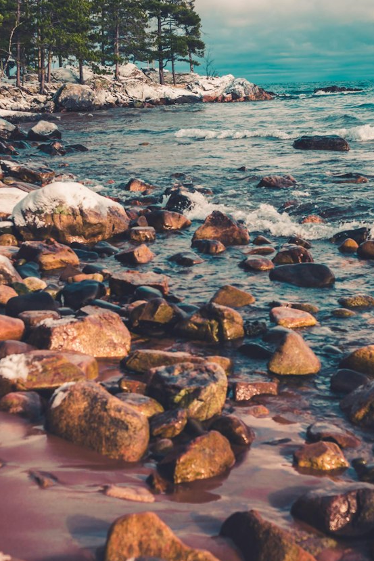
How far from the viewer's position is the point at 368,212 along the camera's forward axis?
11086 millimetres

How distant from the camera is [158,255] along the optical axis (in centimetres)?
885

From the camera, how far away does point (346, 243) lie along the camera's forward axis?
9.03 m

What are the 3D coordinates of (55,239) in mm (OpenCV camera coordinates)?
(-2162, -677, 9324)

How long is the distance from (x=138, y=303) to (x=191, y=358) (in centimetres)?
150

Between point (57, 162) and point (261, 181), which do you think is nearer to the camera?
point (261, 181)

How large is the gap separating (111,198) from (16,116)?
91.8 ft

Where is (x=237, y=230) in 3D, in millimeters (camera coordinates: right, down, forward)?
(848, -846, 9541)

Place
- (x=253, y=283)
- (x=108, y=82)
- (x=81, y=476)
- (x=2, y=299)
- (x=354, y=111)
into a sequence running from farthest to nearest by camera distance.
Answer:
1. (x=108, y=82)
2. (x=354, y=111)
3. (x=253, y=283)
4. (x=2, y=299)
5. (x=81, y=476)

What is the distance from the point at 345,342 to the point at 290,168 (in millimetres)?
12120

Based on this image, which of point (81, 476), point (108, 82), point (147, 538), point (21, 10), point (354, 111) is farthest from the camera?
point (108, 82)

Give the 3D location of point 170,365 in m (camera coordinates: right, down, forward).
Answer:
(-0.13, 0.66, 4.40)

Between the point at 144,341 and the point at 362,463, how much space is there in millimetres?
2698

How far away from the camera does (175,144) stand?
2379 centimetres

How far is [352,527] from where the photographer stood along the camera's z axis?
2829 millimetres

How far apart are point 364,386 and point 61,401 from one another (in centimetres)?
232

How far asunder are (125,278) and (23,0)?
145ft

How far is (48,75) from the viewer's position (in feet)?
168

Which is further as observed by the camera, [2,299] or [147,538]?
[2,299]

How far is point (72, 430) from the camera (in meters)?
3.55

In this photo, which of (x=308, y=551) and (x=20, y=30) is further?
(x=20, y=30)

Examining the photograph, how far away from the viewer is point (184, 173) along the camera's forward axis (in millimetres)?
16543

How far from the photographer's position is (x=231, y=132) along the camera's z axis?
26.8 metres
